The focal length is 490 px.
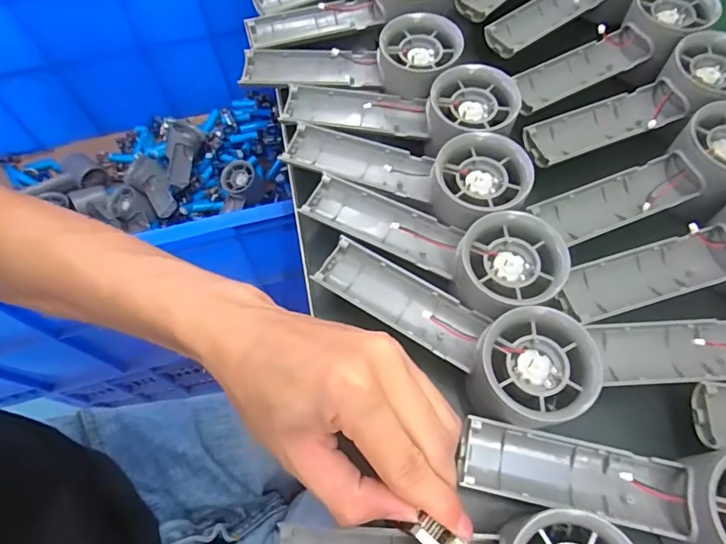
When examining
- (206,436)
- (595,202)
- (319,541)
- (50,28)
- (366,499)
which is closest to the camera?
(366,499)

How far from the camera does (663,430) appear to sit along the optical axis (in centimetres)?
30.4

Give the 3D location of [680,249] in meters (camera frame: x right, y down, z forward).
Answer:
(0.194, -0.014, 0.297)

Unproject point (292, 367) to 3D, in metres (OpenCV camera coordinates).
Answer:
(-0.029, 0.040, 0.205)

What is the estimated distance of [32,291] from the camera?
290 millimetres

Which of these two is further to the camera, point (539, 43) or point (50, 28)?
point (50, 28)

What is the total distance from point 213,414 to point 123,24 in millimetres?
607

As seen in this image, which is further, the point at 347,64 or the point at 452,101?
the point at 347,64

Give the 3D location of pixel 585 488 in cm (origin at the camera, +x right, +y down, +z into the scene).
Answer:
(11.2, 10.9, 24.4)

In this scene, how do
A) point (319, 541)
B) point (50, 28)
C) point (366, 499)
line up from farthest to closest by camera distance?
point (50, 28)
point (319, 541)
point (366, 499)

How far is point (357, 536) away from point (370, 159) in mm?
227

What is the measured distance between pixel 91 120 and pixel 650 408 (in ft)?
2.948

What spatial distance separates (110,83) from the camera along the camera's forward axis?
78.7cm

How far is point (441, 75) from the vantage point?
0.324 metres

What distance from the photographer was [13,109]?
777 mm

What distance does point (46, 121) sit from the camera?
2.654 ft

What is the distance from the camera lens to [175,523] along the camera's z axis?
365mm

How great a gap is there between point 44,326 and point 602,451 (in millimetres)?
547

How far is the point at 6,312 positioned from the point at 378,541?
456 millimetres

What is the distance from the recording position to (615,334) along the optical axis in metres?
0.275

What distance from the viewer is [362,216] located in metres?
0.316

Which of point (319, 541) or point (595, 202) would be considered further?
point (595, 202)

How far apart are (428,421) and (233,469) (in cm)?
26.4
